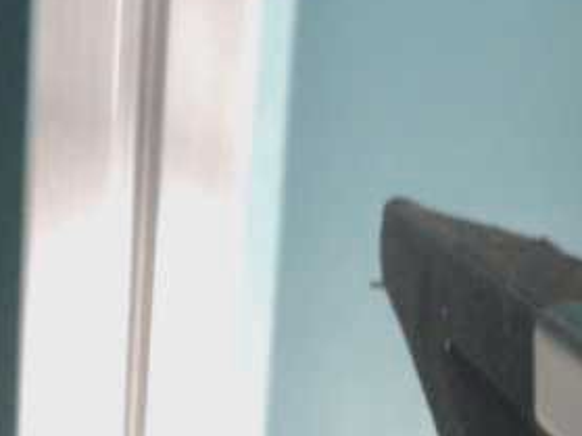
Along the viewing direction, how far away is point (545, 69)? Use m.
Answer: Approx. 0.225 meters
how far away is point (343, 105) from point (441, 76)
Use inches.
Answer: Approx. 0.7 inches
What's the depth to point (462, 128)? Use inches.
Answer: Approx. 8.9 inches
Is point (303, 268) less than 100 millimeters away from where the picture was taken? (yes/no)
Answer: No
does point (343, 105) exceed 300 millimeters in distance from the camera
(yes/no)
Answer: No
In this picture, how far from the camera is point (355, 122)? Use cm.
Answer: Approx. 22.4 centimeters
